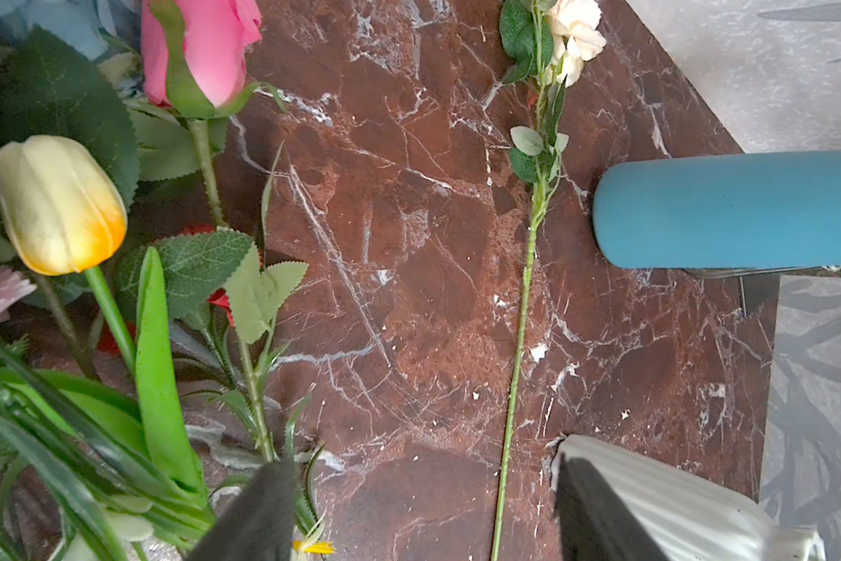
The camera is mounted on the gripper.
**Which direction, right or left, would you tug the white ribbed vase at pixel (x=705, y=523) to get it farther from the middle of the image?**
right

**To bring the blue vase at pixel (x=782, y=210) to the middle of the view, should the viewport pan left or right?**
right

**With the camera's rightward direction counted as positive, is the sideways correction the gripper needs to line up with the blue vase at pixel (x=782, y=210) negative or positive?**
positive

